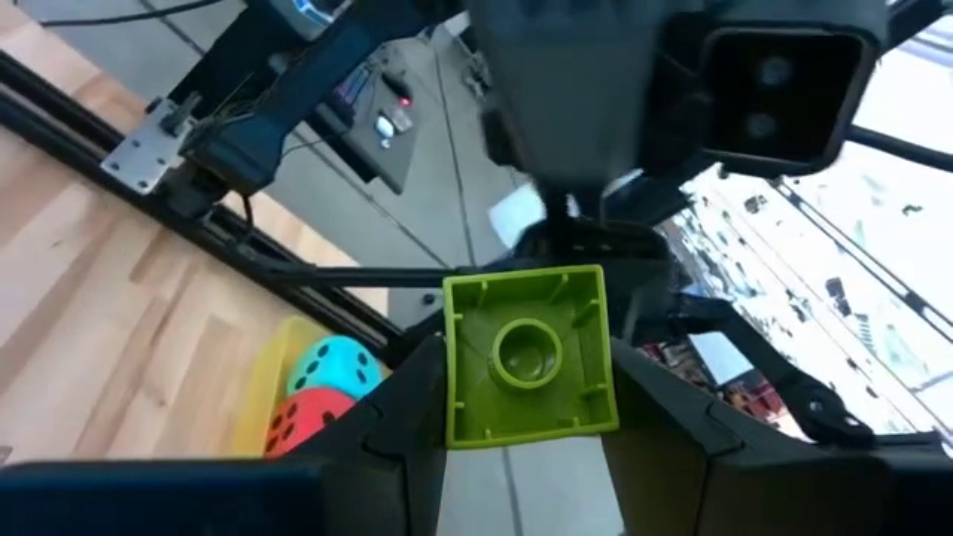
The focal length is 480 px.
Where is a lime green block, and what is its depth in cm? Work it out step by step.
Pixel: (530, 393)
Endpoints: (449, 364), (608, 349)
Span in the image = √((608 − 449)² + (364 − 349)²) = 160 px
Actual span ≈ 3.0 cm
Distance from the camera = focal length × actual span ÷ span in the image = 480 × 3.0 ÷ 160 = 9.0 cm
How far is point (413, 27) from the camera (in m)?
0.472
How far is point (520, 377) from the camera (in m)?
0.093
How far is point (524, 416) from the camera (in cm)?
9.2
